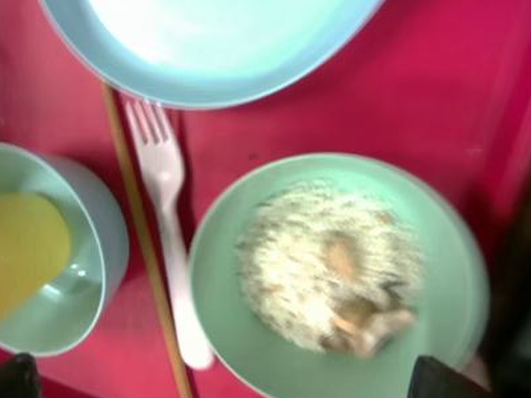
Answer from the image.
how far ahead along the gripper direction is the wooden chopstick

0.154 m

Does the green bowl at <332, 385> lie closer than 0.1 m to the tips of the claw? Reply YES or NO.

NO

Tell me the sideways distance I'd have to cover to line up with the wooden chopstick.

left by 0.051 m

